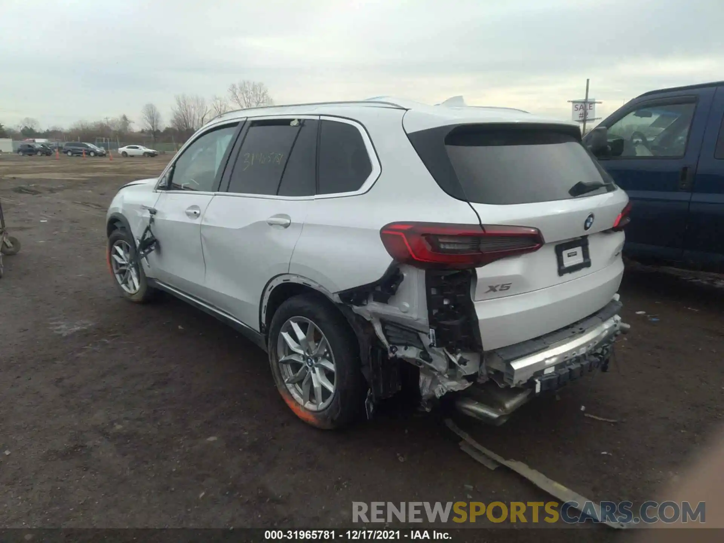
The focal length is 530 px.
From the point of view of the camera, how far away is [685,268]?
17.6 feet

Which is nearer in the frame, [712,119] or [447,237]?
[447,237]

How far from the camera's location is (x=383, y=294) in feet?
8.66

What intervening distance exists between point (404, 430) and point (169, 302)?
3420 millimetres

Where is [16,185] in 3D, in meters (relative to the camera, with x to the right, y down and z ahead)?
(-11.73, -2.93, 18.14)

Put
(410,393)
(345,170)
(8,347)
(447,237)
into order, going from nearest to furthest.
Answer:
(447,237), (345,170), (410,393), (8,347)

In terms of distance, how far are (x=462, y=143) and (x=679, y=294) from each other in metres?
4.45

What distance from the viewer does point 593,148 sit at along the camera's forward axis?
4.93 metres

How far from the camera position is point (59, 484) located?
9.21ft

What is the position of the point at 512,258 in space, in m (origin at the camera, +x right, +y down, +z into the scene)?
(0.72, -0.06, 2.54)

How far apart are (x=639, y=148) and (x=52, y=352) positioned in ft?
19.5

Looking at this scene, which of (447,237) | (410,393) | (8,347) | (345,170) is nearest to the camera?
(447,237)

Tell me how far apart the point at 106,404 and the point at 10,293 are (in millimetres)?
3333

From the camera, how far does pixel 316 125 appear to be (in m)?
3.31

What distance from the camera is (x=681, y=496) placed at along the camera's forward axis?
8.94 feet

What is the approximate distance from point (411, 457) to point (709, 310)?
4.03 metres

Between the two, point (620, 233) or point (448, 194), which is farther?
point (620, 233)

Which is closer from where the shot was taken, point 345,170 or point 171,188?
point 345,170

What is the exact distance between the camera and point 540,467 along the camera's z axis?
293 cm

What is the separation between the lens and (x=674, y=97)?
5.41 meters

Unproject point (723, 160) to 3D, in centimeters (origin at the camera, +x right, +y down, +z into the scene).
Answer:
(331, -102, 490)

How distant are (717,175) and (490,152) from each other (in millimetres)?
3384

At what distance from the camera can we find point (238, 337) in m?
4.83
